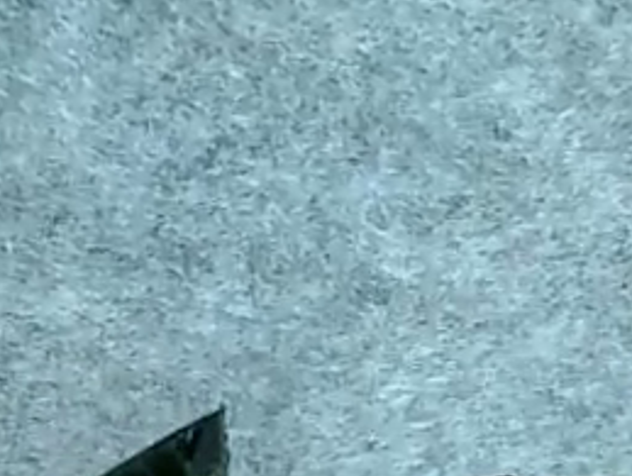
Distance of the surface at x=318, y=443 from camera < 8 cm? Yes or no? No.
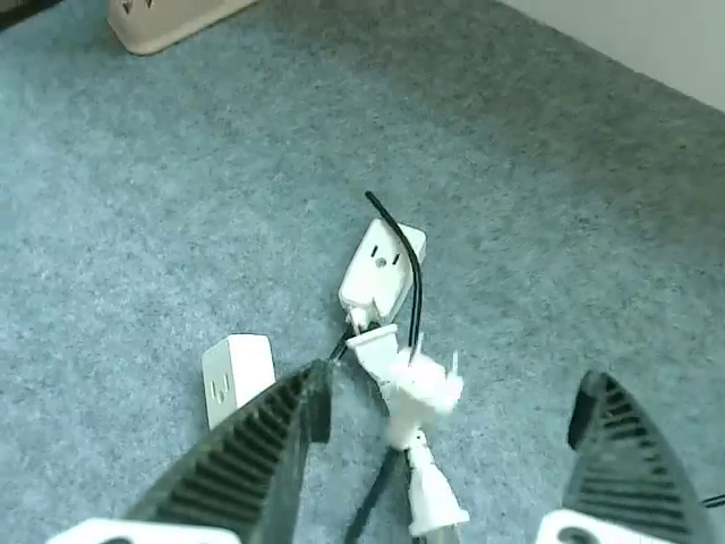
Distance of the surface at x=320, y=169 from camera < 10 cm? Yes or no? No.
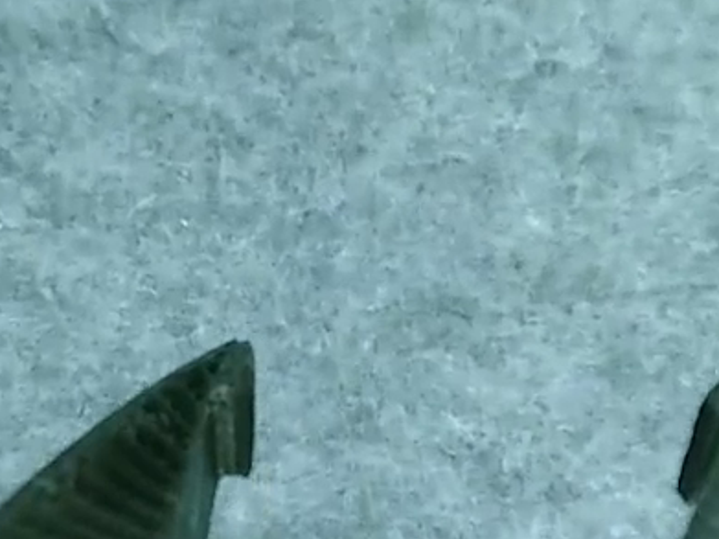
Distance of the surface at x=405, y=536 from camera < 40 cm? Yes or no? Yes.
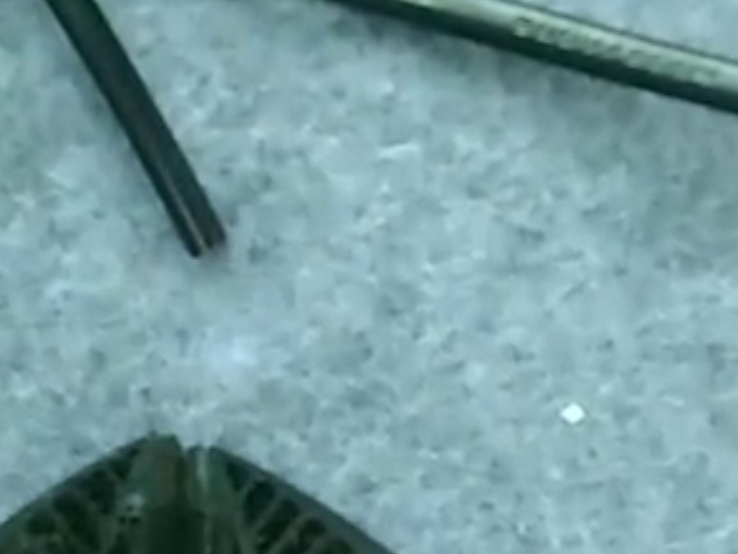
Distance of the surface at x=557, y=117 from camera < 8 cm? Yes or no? No.
